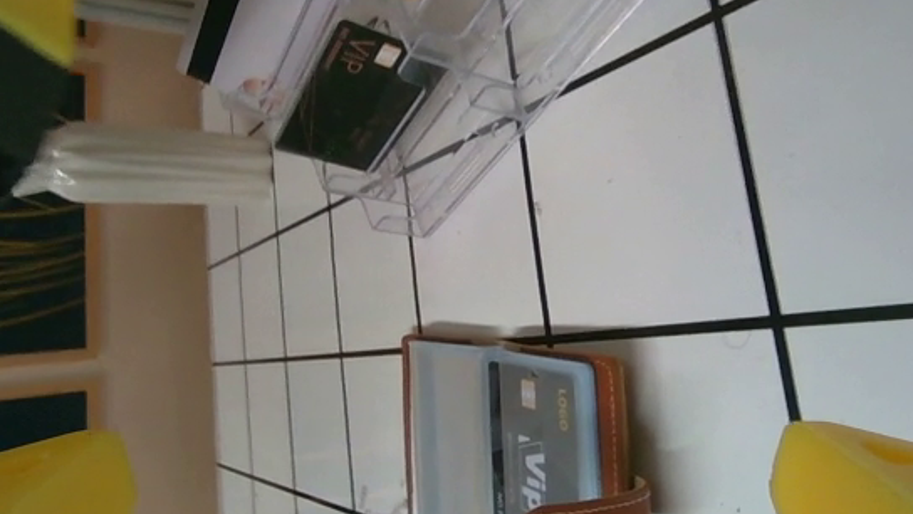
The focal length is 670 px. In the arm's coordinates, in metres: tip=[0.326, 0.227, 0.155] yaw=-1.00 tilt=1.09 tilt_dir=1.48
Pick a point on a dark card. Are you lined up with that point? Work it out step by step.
Dark card: pixel (361, 98)
Where the gripper would land if lowered vertically: (906, 375)
Error right in the picture ≈ -0.189 m
Error up in the picture ≈ 0.113 m
Picture right, in the arm's axes = (cos(yaw), sin(yaw)) = (cos(-1.00), sin(-1.00)) = (0.540, -0.841)
Picture up, in the arm's axes = (-sin(yaw), cos(yaw)) = (0.841, 0.540)
Move = error right × picture right + error up × picture up = -0.189 × (0.540, -0.841) + 0.113 × (0.841, 0.540) = (-0.007, 0.220) m
New position = tip + move = (0.326, 0.227) + (-0.007, 0.220) = (0.319, 0.447) m
Distance to move = √((-0.007)² + 0.220²) = 0.220 m
Lined up (within 0.02 m)? 0.220 ≥ 0.02, so no
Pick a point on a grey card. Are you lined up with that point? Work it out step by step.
Grey card: pixel (546, 452)
Where the gripper would land if lowered vertically: (906, 375)
Error right in the picture ≈ -0.119 m
Error up in the picture ≈ -0.039 m
Picture right, in the arm's axes = (cos(yaw), sin(yaw)) = (cos(-1.00), sin(-1.00)) = (0.540, -0.841)
Picture up, in the arm's axes = (-sin(yaw), cos(yaw)) = (0.841, 0.540)
Move = error right × picture right + error up × picture up = -0.119 × (0.540, -0.841) + (-0.039) × (0.841, 0.540) = (-0.097, 0.079) m
New position = tip + move = (0.326, 0.227) + (-0.097, 0.079) = (0.229, 0.306) m
Distance to move = √((-0.097)² + 0.079²) = 0.125 m
Lined up (within 0.02 m)? 0.125 ≥ 0.02, so no
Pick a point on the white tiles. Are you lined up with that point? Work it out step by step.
White tiles: pixel (856, 143)
Where the gripper would land if lowered vertically: (906, 375)
Error right in the picture ≈ -0.006 m
Error up in the picture ≈ 0.062 m
Picture right, in the arm's axes = (cos(yaw), sin(yaw)) = (cos(-1.00), sin(-1.00)) = (0.540, -0.841)
Picture up, in the arm's axes = (-sin(yaw), cos(yaw)) = (0.841, 0.540)
Move = error right × picture right + error up × picture up = -0.006 × (0.540, -0.841) + 0.062 × (0.841, 0.540) = (0.049, 0.039) m
New position = tip + move = (0.326, 0.227) + (0.049, 0.039) = (0.375, 0.266) m
Distance to move = √(0.049² + 0.039²) = 0.063 m
Lined up (within 0.02 m)? 0.063 ≥ 0.02, so no
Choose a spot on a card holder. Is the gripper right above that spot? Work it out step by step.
Card holder: pixel (616, 420)
Where the gripper would land if lowered vertically: (906, 375)
Error right in the picture ≈ -0.087 m
Error up in the picture ≈ -0.023 m
Picture right, in the arm's axes = (cos(yaw), sin(yaw)) = (cos(-1.00), sin(-1.00)) = (0.540, -0.841)
Picture up, in the arm's axes = (-sin(yaw), cos(yaw)) = (0.841, 0.540)
Move = error right × picture right + error up × picture up = -0.087 × (0.540, -0.841) + (-0.023) × (0.841, 0.540) = (-0.066, 0.061) m
New position = tip + move = (0.326, 0.227) + (-0.066, 0.061) = (0.260, 0.288) m
Distance to move = √((-0.066)² + 0.061²) = 0.090 m
Lined up (within 0.02 m)? 0.090 ≥ 0.02, so no
